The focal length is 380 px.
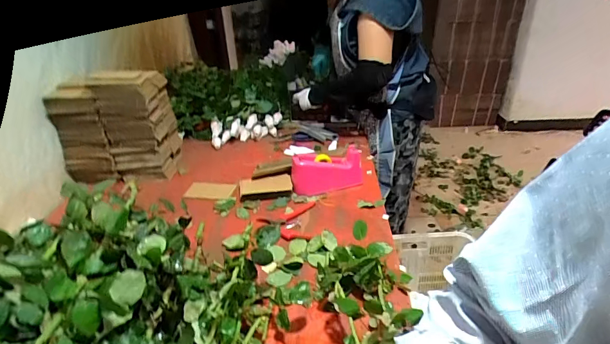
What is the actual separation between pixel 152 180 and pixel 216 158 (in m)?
0.22

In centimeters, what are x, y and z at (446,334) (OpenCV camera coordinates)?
(11.7, 13.4, 31.3)

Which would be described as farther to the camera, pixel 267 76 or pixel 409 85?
pixel 267 76

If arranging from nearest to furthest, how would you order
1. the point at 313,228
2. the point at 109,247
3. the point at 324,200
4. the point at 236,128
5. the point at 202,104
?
the point at 109,247 → the point at 313,228 → the point at 324,200 → the point at 236,128 → the point at 202,104

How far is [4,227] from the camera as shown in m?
0.93

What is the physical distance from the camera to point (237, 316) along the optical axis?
0.69 m

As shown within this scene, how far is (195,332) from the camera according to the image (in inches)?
21.83

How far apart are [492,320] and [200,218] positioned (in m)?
0.82

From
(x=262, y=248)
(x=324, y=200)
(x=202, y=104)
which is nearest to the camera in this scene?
(x=262, y=248)

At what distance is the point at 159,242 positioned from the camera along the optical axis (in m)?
0.68

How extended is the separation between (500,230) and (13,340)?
1.857 ft

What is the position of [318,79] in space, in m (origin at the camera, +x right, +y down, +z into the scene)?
(0.061, -0.410, 1.684)

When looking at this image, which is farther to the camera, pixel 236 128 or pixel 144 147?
pixel 236 128

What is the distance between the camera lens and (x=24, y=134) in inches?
38.16

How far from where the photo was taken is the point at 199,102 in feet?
5.28

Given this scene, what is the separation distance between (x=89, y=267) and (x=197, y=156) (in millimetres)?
778

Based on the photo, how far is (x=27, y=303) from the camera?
0.49m

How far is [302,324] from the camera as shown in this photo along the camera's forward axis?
2.287ft

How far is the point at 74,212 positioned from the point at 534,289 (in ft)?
2.10

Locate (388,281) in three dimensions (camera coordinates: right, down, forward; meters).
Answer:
(0.172, 0.224, 0.778)

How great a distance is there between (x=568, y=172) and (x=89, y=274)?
2.010 feet

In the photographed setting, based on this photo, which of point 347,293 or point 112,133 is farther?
point 112,133

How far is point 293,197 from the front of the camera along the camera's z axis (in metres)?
1.08
